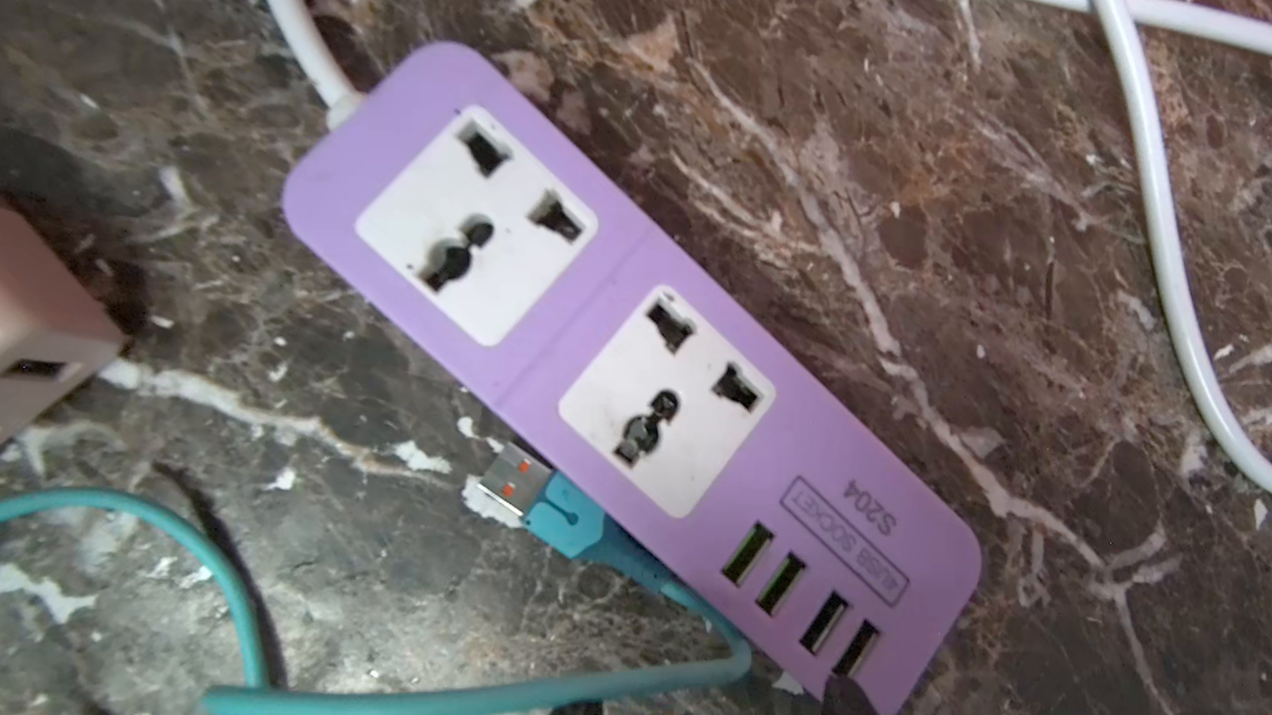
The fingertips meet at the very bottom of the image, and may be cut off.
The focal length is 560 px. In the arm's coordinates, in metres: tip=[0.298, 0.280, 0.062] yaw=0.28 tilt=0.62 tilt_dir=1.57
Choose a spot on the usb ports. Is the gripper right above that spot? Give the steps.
Usb ports: pixel (782, 585)
Going straight down, the gripper lands at: (672, 623)
Offset right in the image: about 0.019 m
Offset up in the image: about 0.013 m
Image right, in the arm's axes = (cos(yaw), sin(yaw)) = (cos(0.28), sin(0.28)) = (0.961, 0.276)
Image up, in the arm's axes = (-sin(yaw), cos(yaw)) = (-0.276, 0.961)
Move = offset right * image right + offset up * image up = 0.019 * (0.961, 0.276) + 0.013 * (-0.276, 0.961) = (0.015, 0.018) m
New position = tip + move = (0.298, 0.280) + (0.015, 0.018) = (0.313, 0.298) m
Length of the move = sqrt(0.015^2 + 0.018^2) = 0.023 m
Lined up (within 0.02 m)? 0.023 >= 0.02, so no
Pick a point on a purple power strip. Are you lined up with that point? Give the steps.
Purple power strip: pixel (623, 268)
Going straight down, the gripper lands at: (672, 623)
Offset right in the image: about -0.017 m
Offset up in the image: about 0.075 m
Image right, in the arm's axes = (cos(yaw), sin(yaw)) = (cos(0.28), sin(0.28)) = (0.961, 0.276)
Image up, in the arm's axes = (-sin(yaw), cos(yaw)) = (-0.276, 0.961)
Move = offset right * image right + offset up * image up = -0.017 * (0.961, 0.276) + 0.075 * (-0.276, 0.961) = (-0.037, 0.067) m
New position = tip + move = (0.298, 0.280) + (-0.037, 0.067) = (0.261, 0.347) m
Length of the move = sqrt((-0.037)^2 + 0.067^2) = 0.077 m
Lined up (within 0.02 m)? 0.077 >= 0.02, so no
